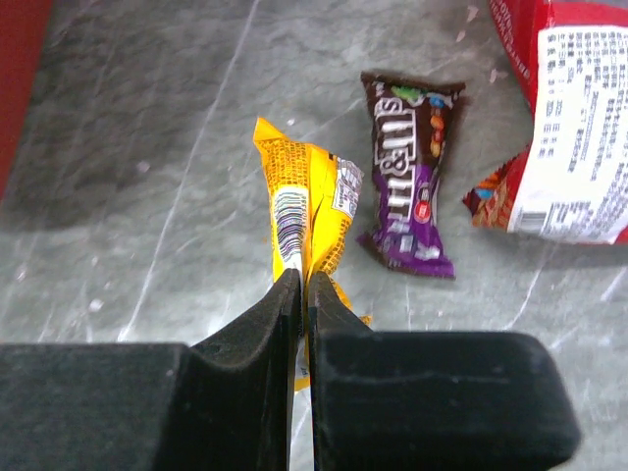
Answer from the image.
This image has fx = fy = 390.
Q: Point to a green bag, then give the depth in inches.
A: I can't spot any green bag.
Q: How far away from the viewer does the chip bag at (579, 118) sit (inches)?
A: That's 5.8in.
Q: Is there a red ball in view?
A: no
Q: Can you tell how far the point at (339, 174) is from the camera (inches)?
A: Maybe 6.8in.
